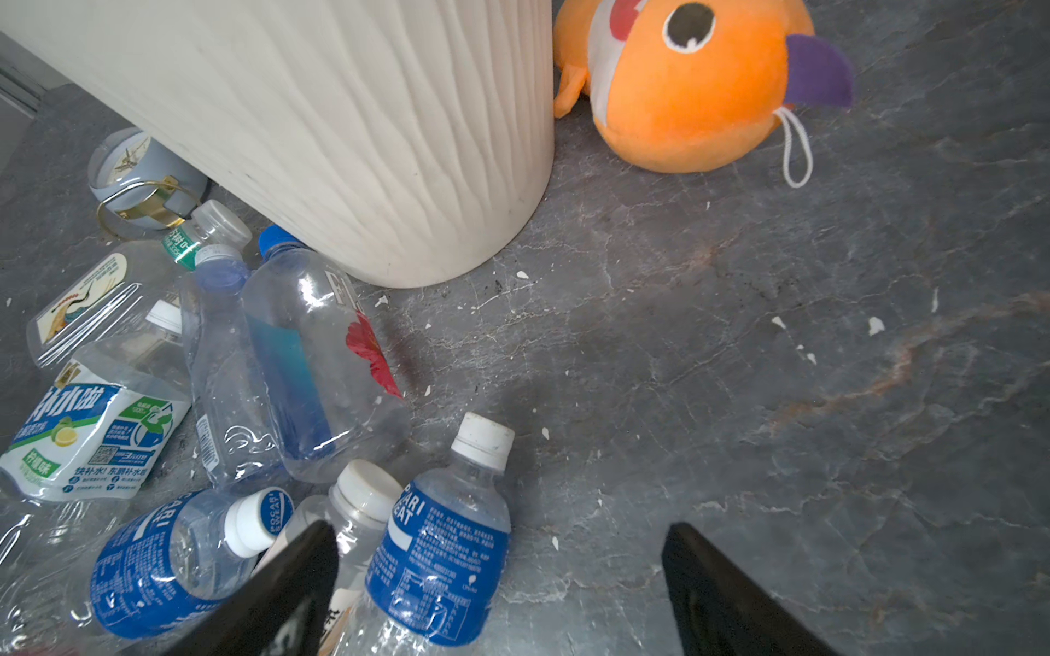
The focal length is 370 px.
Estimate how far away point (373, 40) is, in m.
0.125
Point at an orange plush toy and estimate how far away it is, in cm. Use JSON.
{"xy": [690, 74], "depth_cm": 18.2}
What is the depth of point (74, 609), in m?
0.193
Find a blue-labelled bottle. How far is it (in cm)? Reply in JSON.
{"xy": [435, 570], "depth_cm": 16.1}
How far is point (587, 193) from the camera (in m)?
0.275
